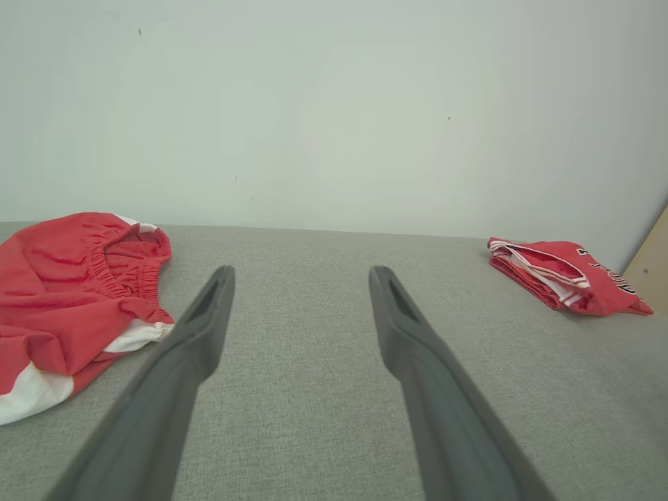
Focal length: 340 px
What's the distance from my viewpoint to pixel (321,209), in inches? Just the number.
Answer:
26.1
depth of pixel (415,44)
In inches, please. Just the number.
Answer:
23.1
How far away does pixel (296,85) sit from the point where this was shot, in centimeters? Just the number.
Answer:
54.5
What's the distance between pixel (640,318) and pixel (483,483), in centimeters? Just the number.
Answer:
60.4
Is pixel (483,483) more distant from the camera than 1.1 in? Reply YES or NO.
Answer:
YES
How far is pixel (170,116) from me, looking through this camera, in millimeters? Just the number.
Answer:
498
